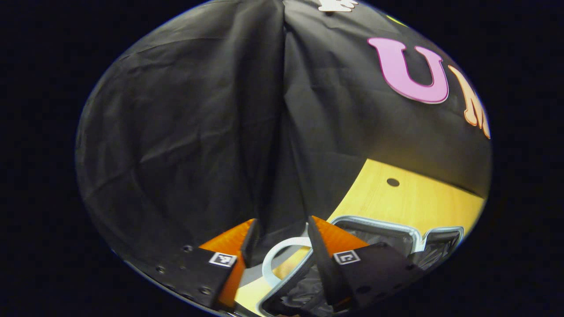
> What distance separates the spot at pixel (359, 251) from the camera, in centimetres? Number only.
6.2
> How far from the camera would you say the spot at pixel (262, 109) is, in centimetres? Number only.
57.3
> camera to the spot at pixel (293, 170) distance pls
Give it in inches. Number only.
29.9
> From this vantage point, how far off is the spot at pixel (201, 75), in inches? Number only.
14.4
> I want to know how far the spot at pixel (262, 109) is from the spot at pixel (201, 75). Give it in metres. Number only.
0.315
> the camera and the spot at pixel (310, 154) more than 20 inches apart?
yes
